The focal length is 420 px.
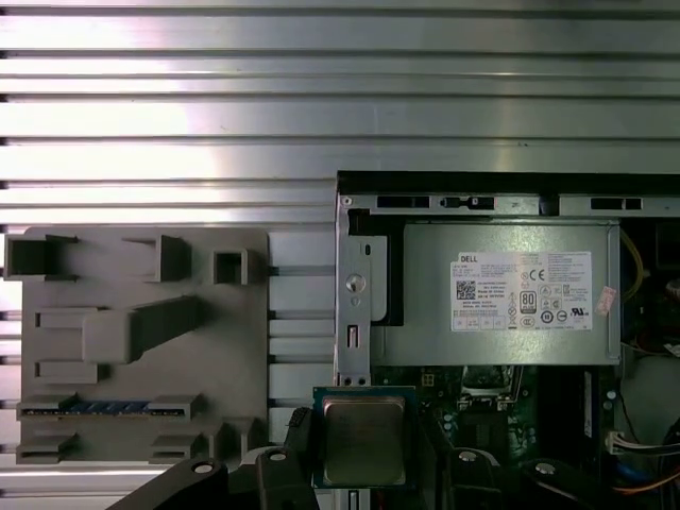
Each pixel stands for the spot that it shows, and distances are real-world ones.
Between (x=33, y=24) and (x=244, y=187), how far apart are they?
0.246 metres

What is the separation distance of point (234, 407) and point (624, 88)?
1.524ft

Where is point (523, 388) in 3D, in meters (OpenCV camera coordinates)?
(0.161, 0.113, 0.367)

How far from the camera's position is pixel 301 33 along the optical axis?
38.5 cm

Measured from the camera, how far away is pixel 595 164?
0.388 metres

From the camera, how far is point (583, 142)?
38.8 cm

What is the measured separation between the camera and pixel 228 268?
1.152 ft

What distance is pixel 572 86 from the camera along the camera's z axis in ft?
1.276

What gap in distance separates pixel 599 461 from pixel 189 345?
1.170ft

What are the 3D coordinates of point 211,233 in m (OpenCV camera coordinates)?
(-0.115, -0.024, 0.376)

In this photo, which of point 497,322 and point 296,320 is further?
point 296,320

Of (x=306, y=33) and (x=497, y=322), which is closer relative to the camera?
(x=497, y=322)

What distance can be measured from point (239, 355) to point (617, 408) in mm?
342

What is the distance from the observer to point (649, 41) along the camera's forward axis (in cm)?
39.0

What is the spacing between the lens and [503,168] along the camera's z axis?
38.7 centimetres

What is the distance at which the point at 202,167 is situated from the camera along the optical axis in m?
0.381

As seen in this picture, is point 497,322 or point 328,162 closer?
point 497,322

